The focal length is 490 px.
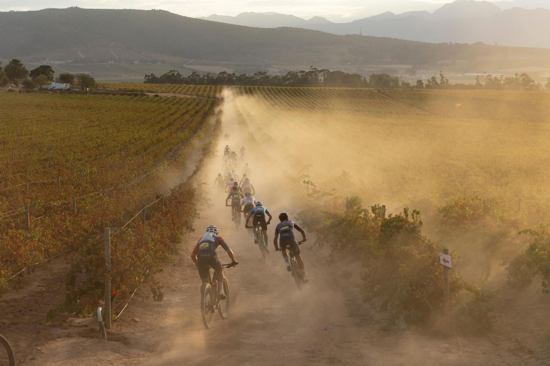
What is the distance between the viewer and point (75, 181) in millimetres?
25188

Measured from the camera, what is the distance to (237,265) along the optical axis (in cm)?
1498

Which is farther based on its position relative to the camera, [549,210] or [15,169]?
[15,169]

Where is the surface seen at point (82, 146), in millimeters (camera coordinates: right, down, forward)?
(-16745, -3186, 42875)

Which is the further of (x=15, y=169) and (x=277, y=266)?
(x=15, y=169)

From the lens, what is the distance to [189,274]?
1439 cm

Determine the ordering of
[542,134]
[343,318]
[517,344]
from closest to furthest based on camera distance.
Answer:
[517,344] → [343,318] → [542,134]

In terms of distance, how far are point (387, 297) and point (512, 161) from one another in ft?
83.0

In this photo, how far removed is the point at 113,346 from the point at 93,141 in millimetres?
40295

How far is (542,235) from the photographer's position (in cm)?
1063

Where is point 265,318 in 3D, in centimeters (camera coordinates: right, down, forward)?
(-21, 300, 1090)

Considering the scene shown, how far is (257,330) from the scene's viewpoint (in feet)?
33.6

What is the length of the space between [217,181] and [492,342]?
67.7 feet

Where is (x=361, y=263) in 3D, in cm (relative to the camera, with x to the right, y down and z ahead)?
(242, 224, 1373)

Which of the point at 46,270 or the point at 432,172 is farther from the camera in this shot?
the point at 432,172

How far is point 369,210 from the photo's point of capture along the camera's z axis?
21.3m

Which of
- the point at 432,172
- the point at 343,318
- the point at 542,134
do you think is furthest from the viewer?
the point at 542,134

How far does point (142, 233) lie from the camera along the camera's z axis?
13.0 meters

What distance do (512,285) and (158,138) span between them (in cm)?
4494

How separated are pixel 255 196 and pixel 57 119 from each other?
1977 inches

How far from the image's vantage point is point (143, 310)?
1124 cm

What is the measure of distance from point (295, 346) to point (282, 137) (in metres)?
48.6

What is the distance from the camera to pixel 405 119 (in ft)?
256
